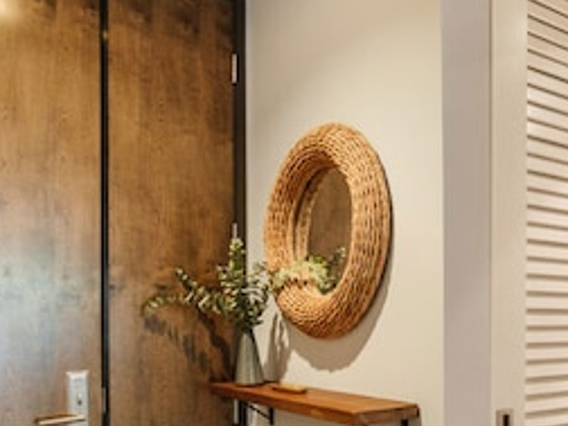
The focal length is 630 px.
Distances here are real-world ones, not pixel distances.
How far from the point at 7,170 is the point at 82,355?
61 cm

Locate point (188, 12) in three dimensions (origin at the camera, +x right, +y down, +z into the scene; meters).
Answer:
(-0.31, -0.70, 2.54)

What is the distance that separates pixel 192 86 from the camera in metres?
2.51

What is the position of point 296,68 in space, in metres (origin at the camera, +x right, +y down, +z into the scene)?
(0.07, -0.47, 2.26)

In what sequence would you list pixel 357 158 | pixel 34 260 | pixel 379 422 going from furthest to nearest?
pixel 34 260
pixel 357 158
pixel 379 422

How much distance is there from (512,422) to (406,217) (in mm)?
630

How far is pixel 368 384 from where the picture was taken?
1.75 meters

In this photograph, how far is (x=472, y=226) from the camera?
1585 mm

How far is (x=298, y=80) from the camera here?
224 centimetres

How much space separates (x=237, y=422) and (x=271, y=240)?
730mm

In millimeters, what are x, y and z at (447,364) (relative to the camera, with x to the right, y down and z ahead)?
(408, 376, 1491)

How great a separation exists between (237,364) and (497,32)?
133cm

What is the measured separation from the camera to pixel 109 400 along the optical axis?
220 centimetres

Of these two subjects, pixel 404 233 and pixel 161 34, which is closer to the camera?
pixel 404 233

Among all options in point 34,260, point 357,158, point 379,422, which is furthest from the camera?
point 34,260

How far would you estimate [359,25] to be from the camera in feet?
6.39

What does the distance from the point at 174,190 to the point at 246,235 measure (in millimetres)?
297

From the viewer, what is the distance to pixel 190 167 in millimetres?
2457

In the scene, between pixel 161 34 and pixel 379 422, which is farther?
pixel 161 34

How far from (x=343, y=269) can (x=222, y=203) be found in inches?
27.6

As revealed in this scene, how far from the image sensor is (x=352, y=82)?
1958 millimetres

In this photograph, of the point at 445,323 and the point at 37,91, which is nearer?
the point at 445,323

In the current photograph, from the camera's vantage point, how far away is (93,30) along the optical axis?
2376mm
